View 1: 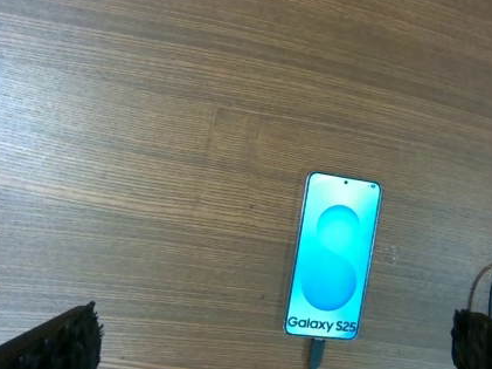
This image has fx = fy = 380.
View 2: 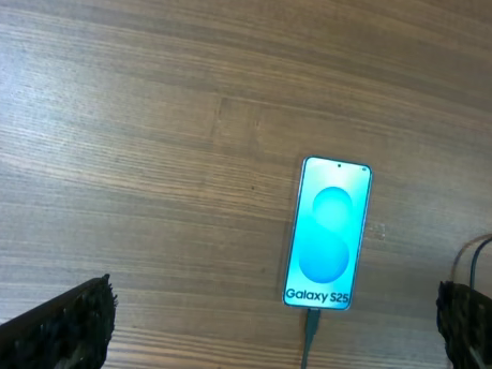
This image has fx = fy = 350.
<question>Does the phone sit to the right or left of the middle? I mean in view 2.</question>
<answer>right</answer>
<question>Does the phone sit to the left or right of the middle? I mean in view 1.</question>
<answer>right</answer>
